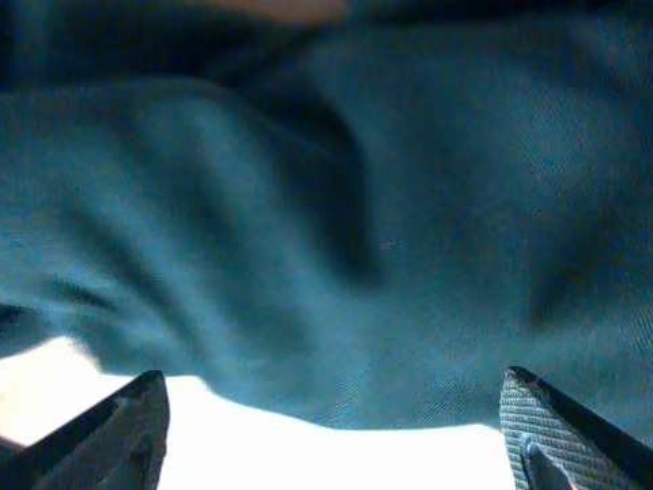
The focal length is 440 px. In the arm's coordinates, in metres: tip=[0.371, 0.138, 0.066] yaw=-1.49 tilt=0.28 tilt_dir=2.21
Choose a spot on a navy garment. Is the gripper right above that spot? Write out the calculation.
Navy garment: at (380, 206)
Spot straight below the gripper: (362, 300)
Offset right in the picture ~ 0.002 m
Offset up in the picture ~ 0.023 m
Picture right, in the arm's axes = (cos(yaw), sin(yaw)) = (cos(-1.49), sin(-1.49)) = (0.081, -0.997)
Picture up, in the arm's axes = (-sin(yaw), cos(yaw)) = (0.997, 0.081)
Move = offset right * picture right + offset up * picture up = 0.002 * (0.081, -0.997) + 0.023 * (0.997, 0.081) = (0.023, 0.000) m
New position = tip + move = (0.371, 0.138) + (0.023, 0.000) = (0.394, 0.138) m
Length of the move = sqrt(0.023**2 + 0.000**2) = 0.023 m
Lined up (within 0.02 m)? 0.023 >= 0.02, so no
